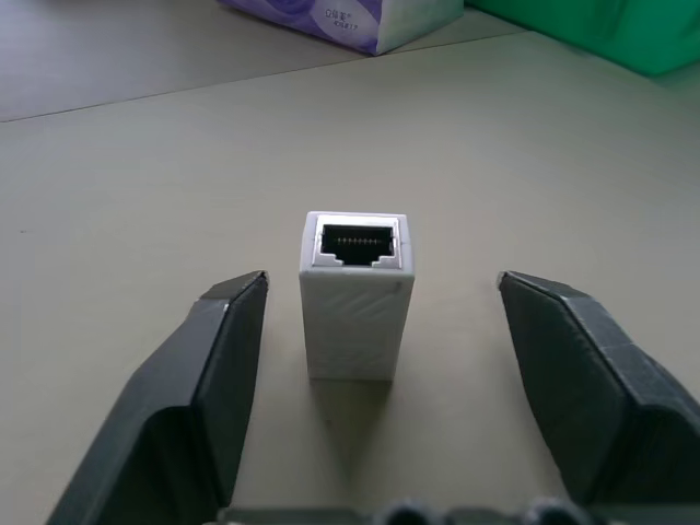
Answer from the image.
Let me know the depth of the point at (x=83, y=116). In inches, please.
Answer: 6.9 in.
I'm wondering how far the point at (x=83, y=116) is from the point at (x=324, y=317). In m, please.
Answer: 0.154 m.
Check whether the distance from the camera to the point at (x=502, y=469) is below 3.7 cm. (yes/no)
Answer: No.
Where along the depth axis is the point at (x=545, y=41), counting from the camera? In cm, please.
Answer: 24.3 cm.
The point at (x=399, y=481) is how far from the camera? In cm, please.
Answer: 8.3 cm.
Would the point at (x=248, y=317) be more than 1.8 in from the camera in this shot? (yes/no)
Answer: Yes.
